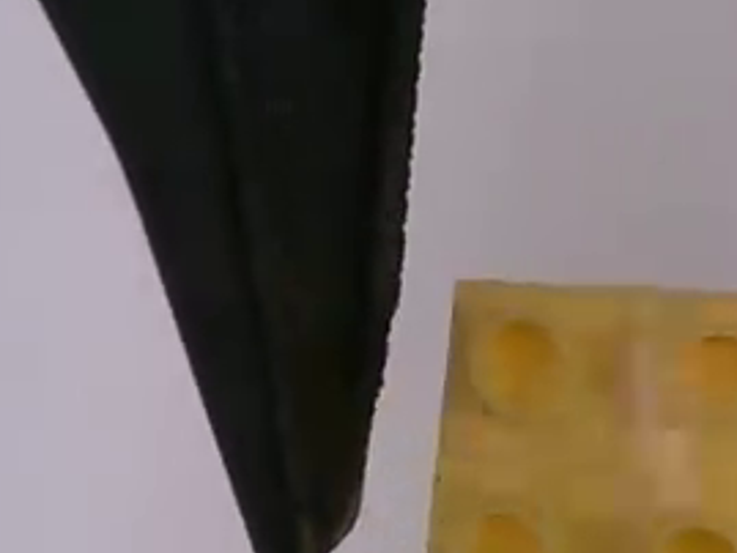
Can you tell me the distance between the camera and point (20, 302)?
14.43 inches

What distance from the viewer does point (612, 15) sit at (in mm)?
354

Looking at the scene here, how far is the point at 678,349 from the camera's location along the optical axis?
92 mm

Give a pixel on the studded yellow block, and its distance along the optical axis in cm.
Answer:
[612,474], 9.1 cm

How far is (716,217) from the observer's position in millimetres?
323

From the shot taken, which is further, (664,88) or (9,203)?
(9,203)

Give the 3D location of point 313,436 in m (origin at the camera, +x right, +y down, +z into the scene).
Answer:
(-0.004, 0.012, 0.082)

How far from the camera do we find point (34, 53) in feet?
1.31

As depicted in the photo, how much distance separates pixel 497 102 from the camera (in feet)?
1.16

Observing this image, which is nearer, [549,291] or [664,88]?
[549,291]

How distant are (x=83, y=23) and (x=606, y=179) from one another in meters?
0.28

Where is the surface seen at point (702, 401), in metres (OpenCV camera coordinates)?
(0.029, 0.011, 0.090)

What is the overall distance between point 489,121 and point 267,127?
0.940 feet

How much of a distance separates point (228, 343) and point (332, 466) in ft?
0.06

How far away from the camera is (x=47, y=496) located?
342 millimetres

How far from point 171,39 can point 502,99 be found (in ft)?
0.97

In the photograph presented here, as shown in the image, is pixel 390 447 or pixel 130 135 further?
pixel 390 447

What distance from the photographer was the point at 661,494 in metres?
0.09
